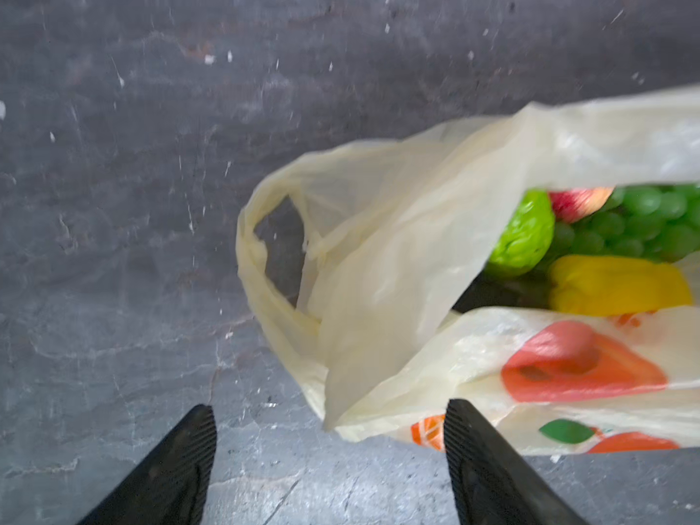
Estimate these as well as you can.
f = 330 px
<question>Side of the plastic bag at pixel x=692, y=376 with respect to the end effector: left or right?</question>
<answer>Right</answer>
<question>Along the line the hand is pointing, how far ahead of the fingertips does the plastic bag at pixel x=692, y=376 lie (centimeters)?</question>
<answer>About 2.8 cm</answer>
